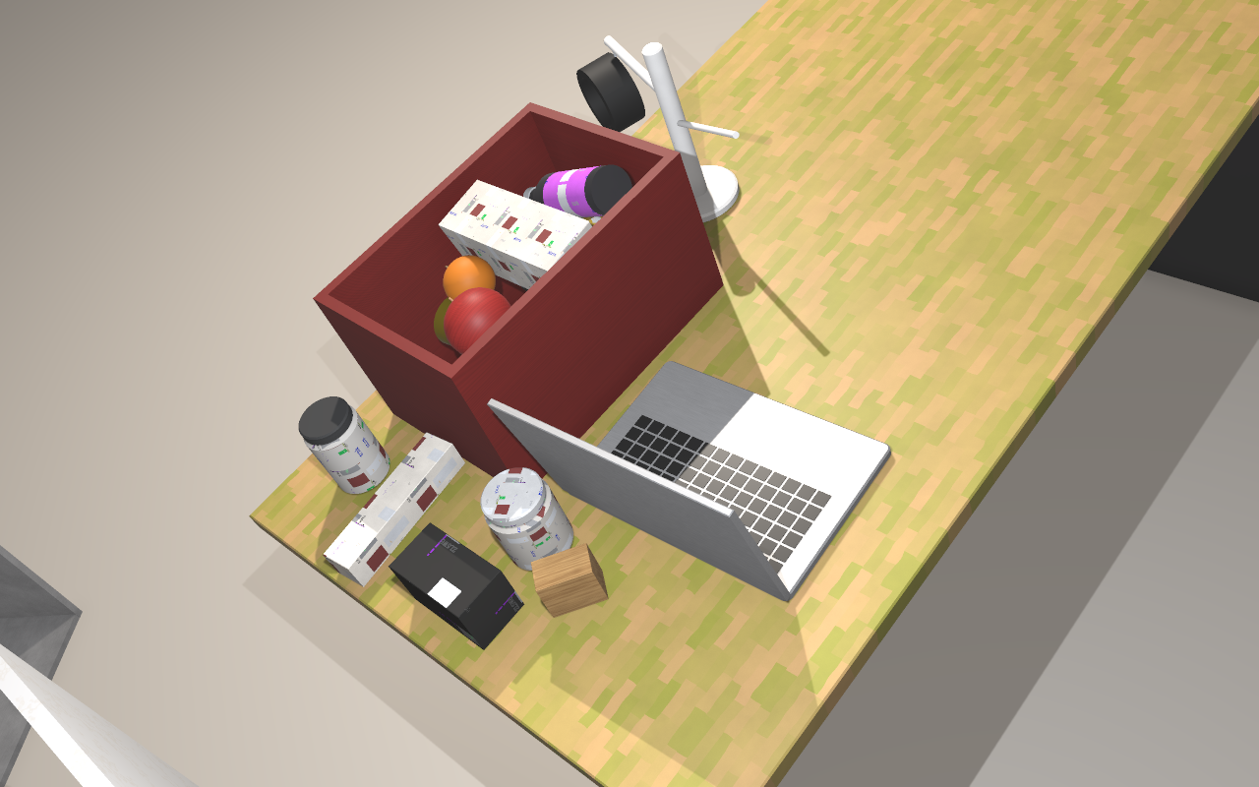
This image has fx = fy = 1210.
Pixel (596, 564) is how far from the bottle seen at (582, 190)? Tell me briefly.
1.4 ft or so.

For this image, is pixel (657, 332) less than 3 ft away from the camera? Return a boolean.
false

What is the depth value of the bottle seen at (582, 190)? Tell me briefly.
About 4.7 ft from the camera.

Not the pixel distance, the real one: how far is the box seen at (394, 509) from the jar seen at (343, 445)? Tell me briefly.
Somewhere around 0.3 ft.

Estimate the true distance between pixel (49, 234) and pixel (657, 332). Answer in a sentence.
I get 9.4 ft.

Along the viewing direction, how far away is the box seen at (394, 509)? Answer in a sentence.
It's about 4.6 ft away.

